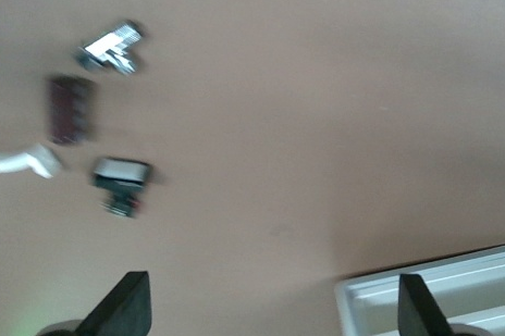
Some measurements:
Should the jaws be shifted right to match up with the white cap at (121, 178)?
No
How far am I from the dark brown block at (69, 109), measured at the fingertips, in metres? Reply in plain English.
The dark brown block at (69, 109) is located 0.310 metres from the end effector's fingertips.
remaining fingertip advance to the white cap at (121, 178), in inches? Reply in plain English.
For the fingertips to be even with the white cap at (121, 178), the arm must advance 9.7 inches.
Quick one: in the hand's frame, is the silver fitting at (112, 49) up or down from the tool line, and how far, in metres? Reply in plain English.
The TCP, moving up or down in the gripper's frame to center on the silver fitting at (112, 49), needs to go 0.121 metres up.
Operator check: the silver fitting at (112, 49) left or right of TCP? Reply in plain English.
In this image, the silver fitting at (112, 49) sits on the gripper's left.
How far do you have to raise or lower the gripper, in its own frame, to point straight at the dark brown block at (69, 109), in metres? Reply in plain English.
For the arm to point straight at the dark brown block at (69, 109), its up/down shift in the gripper frame is 0.068 metres up.
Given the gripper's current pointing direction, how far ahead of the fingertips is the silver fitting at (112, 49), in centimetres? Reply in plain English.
The fingertips would come level with the silver fitting at (112, 49) after a forward move of 21.6 centimetres.
